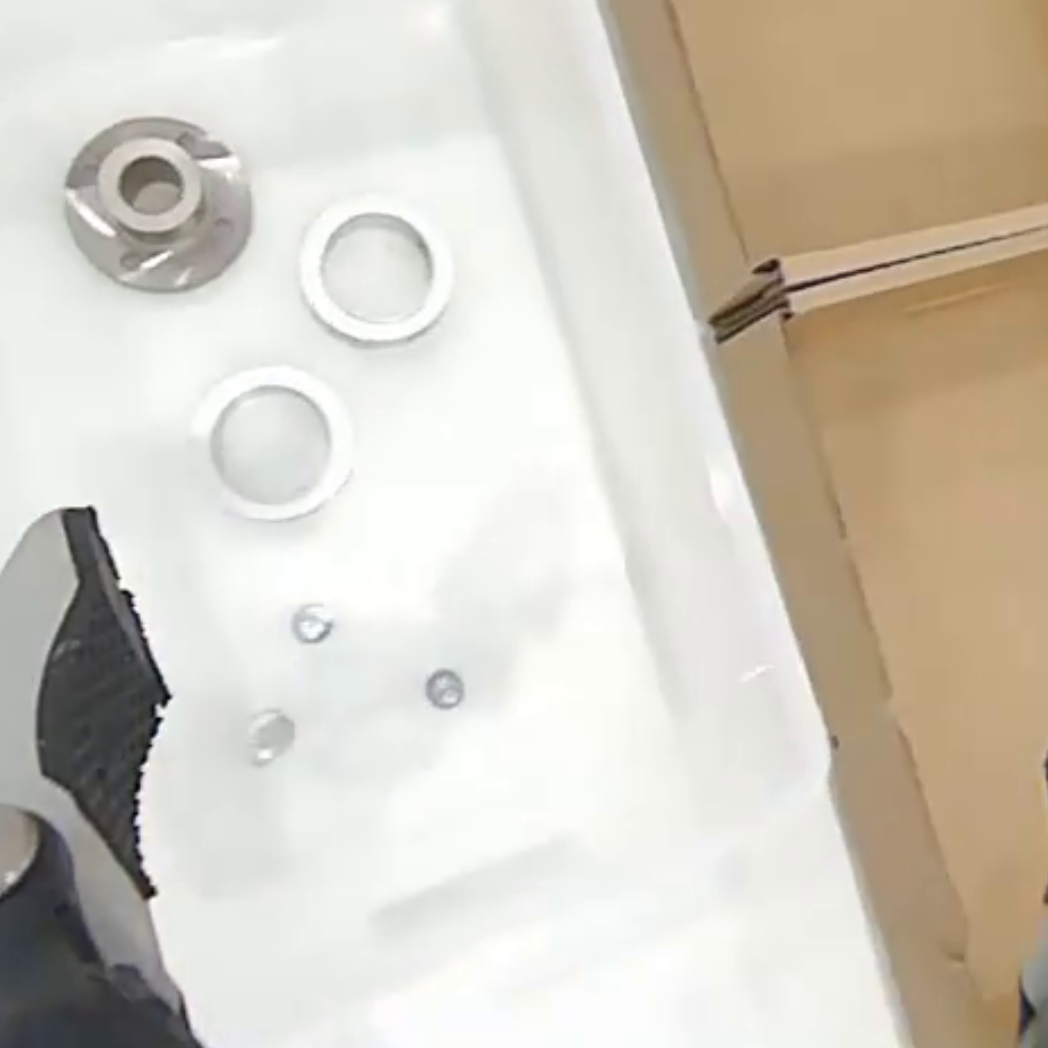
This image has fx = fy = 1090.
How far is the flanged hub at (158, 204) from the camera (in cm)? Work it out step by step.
True span ≈ 5.4 cm
Opposite edges: (158, 118), (158, 293)
Span in the image = 293 − 118 = 175 px
Distance from the camera = focal length × true span ÷ span in the image = 1090 × 5.4 ÷ 175 = 33.6 cm
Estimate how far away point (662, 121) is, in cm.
36.9
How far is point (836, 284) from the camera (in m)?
0.34
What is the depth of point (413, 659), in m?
0.36
